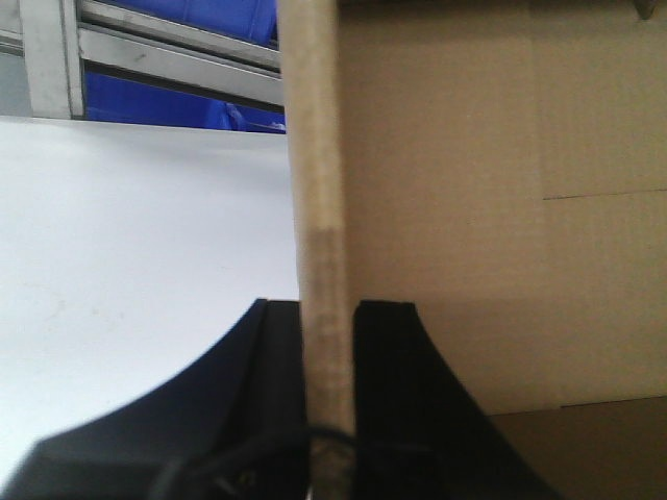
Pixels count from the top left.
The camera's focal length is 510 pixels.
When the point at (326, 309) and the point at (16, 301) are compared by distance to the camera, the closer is the point at (326, 309).
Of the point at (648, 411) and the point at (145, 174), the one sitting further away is the point at (145, 174).
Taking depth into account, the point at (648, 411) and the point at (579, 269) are 3.6 inches apart.
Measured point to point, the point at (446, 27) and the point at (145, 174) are 16.0 inches apart.
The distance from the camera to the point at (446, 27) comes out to 11.7 inches.
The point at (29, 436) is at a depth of 12.9 inches.
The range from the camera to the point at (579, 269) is 12.2 inches.
